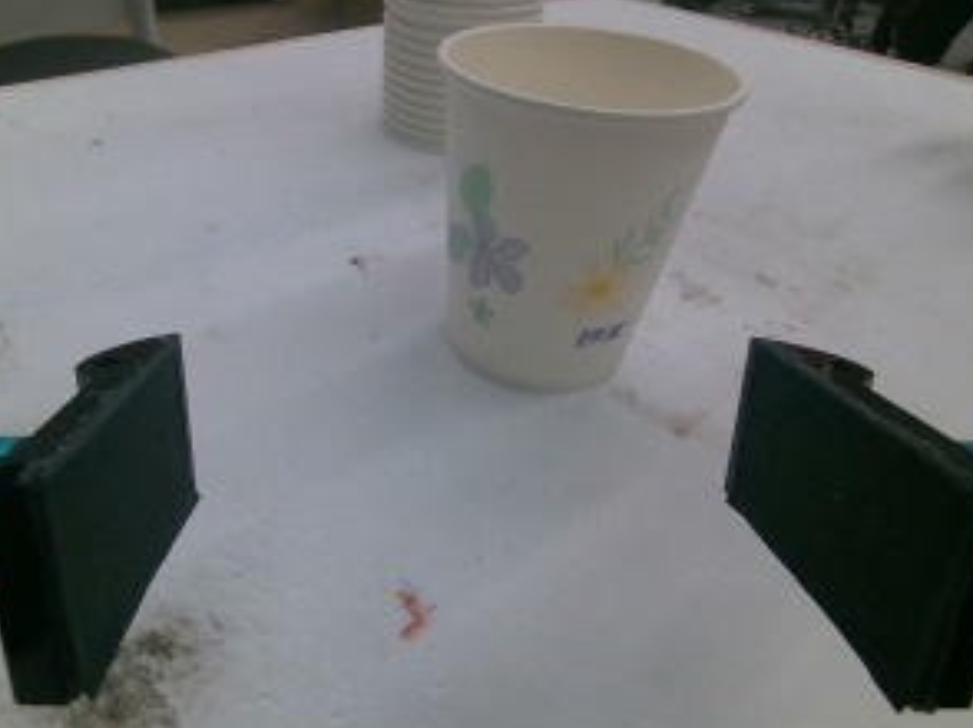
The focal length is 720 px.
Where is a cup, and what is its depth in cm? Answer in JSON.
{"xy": [590, 110], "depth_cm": 14.5}
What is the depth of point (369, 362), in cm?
20.7
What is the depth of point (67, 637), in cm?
7.2
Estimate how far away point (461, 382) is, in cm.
20.2
